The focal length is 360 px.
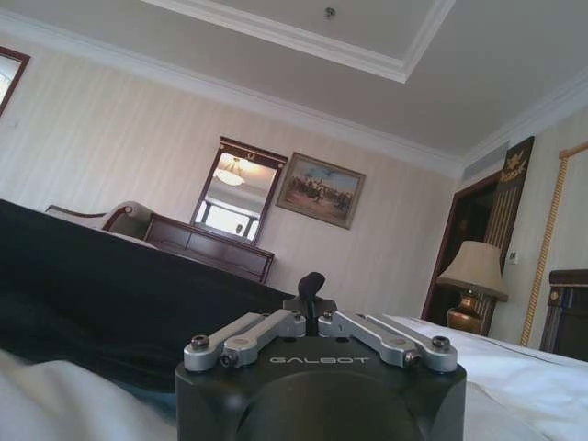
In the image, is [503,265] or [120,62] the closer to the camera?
[503,265]

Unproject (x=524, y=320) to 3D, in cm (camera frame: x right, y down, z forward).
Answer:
(137.5, 56.6, 209.8)

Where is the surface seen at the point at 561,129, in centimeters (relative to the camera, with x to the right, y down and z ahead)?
(180.2, -63.0, 236.6)

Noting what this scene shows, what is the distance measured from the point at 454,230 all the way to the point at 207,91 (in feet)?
9.783

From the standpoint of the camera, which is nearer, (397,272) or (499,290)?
(499,290)

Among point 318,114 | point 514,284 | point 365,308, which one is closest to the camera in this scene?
point 514,284

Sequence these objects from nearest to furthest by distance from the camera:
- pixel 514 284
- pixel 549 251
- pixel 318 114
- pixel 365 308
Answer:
pixel 549 251
pixel 514 284
pixel 365 308
pixel 318 114

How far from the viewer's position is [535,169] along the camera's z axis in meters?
2.509

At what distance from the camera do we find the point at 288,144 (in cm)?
384.7

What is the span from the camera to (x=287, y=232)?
3.702 m

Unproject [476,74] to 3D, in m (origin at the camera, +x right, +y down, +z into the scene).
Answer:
(1.354, -1.085, 2.595)

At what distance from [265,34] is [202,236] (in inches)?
70.40

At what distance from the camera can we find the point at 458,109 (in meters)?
3.053

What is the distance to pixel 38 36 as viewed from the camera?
3.961 m

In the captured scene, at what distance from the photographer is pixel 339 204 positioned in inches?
147.65

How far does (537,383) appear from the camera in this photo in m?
0.489

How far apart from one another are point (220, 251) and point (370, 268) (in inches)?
60.09

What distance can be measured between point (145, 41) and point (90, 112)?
973 millimetres

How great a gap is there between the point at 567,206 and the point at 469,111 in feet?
4.187

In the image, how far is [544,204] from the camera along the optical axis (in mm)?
2278

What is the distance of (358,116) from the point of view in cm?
368.2

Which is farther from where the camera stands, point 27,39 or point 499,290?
point 27,39

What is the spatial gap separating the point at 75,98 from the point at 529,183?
4.365 m
